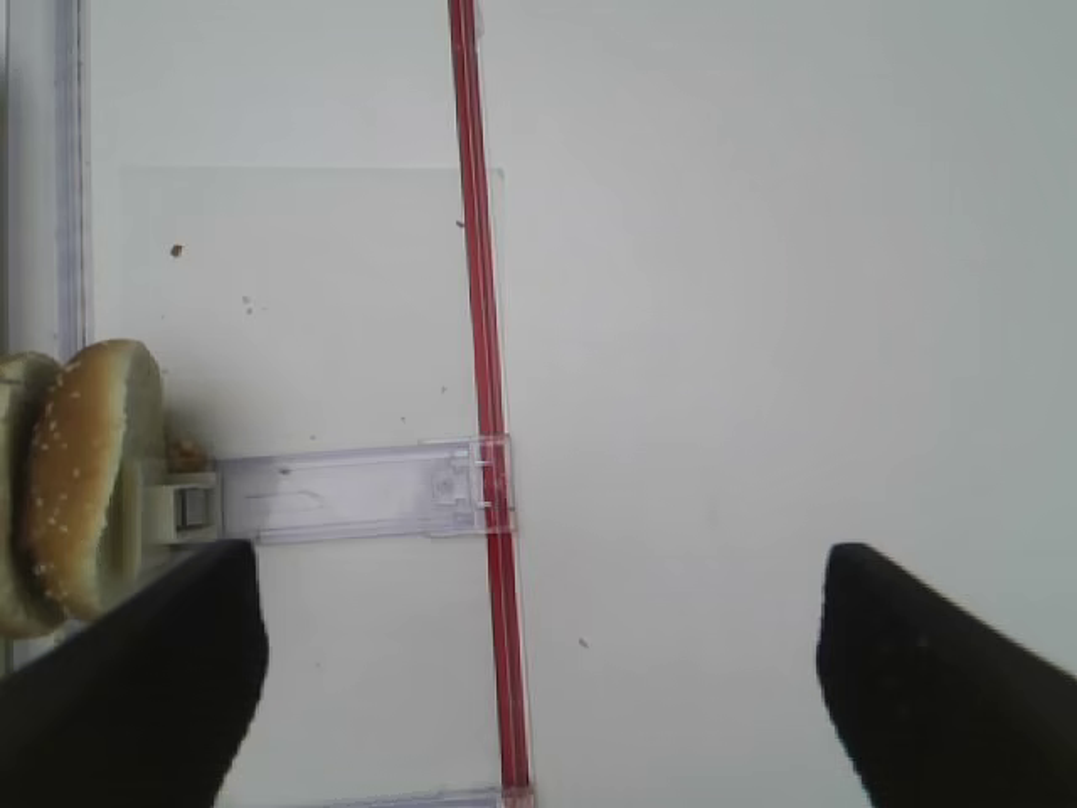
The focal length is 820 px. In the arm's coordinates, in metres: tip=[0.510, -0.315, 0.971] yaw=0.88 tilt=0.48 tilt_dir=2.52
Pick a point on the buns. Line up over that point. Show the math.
Buns: at (84, 473)
Spot straight below the gripper: (555, 512)
Gap right in the image ≈ -0.136 m
Gap up in the image ≈ 0.015 m
Image right, in the arm's axes = (cos(yaw), sin(yaw)) = (cos(0.88), sin(0.88)) = (0.637, 0.771)
Image up, in the arm's axes = (-sin(yaw), cos(yaw)) = (-0.771, 0.637)
Move = gap right * image right + gap up * image up = -0.136 * (0.637, 0.771) + 0.015 * (-0.771, 0.637) = (-0.098, -0.095) m
Target = tip + move = (0.510, -0.315) + (-0.098, -0.095) = (0.412, -0.410) m
Length of the move = sqrt((-0.098)^2 + (-0.095)^2) = 0.136 m
Lined up before the move (within 0.02 m)? 0.136 >= 0.02, so no
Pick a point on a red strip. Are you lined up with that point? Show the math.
Red strip: at (490, 507)
Spot straight below the gripper: (555, 512)
Gap right in the image ≈ -0.025 m
Gap up in the image ≈ 0.001 m
Image right, in the arm's axes = (cos(yaw), sin(yaw)) = (cos(0.88), sin(0.88)) = (0.637, 0.771)
Image up, in the arm's axes = (-sin(yaw), cos(yaw)) = (-0.771, 0.637)
Move = gap right * image right + gap up * image up = -0.025 * (0.637, 0.771) + 0.001 * (-0.771, 0.637) = (-0.017, -0.019) m
Target = tip + move = (0.510, -0.315) + (-0.017, -0.019) = (0.493, -0.334) m
Length of the move = sqrt((-0.017)^2 + (-0.019)^2) = 0.025 m
Lined up (within 0.02 m)? 0.025 >= 0.02, so no
